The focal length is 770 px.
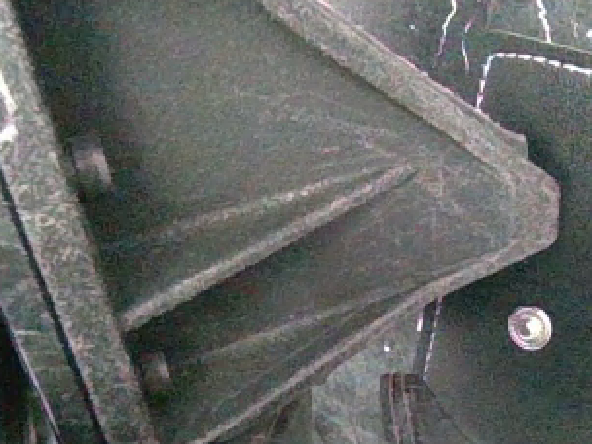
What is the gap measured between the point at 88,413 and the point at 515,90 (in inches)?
3.60

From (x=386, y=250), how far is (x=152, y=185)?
37 mm

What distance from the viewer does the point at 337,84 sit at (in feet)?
0.33

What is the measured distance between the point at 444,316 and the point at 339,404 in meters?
0.06

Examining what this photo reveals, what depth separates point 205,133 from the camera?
9.6cm

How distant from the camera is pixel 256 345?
4.39 inches

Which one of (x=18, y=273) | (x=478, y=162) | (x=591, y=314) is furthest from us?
(x=591, y=314)

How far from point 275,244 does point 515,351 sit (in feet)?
0.25

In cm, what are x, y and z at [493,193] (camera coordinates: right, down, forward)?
(3.1, -0.4, 11.9)

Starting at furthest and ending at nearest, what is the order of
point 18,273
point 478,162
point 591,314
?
point 591,314 > point 478,162 > point 18,273

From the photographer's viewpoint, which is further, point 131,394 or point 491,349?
point 491,349

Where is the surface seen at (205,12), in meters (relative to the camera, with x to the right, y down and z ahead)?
(-0.010, -0.023, 0.089)

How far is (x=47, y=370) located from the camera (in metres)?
0.09

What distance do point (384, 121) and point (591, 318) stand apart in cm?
6.5

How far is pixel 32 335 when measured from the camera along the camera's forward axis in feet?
0.28

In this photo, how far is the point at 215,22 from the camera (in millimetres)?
90

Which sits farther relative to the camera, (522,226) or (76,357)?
(522,226)

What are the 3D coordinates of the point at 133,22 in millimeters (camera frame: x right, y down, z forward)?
(-17, -21, 87)

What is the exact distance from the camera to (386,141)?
0.350 ft

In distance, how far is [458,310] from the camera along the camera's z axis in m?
0.16

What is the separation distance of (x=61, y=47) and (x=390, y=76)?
39mm

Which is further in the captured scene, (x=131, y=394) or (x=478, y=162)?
(x=478, y=162)

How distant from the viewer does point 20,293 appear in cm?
8.1
